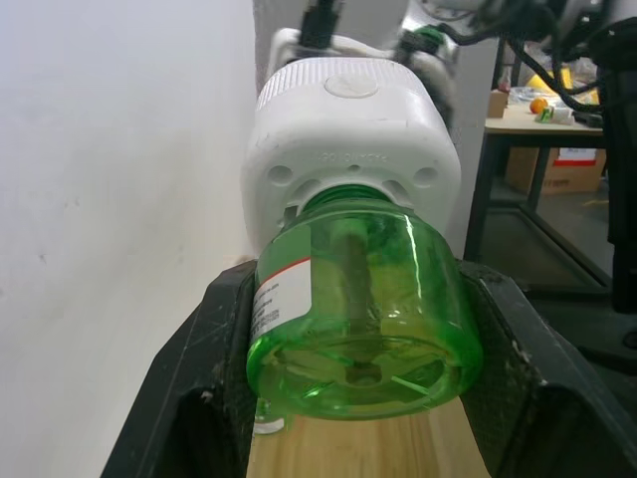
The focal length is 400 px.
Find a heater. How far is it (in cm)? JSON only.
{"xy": [348, 129], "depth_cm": 8.7}
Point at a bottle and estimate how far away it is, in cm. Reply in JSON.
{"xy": [363, 309], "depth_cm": 6.4}
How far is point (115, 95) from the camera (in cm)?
29.6
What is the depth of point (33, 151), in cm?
22.1
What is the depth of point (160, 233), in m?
0.36
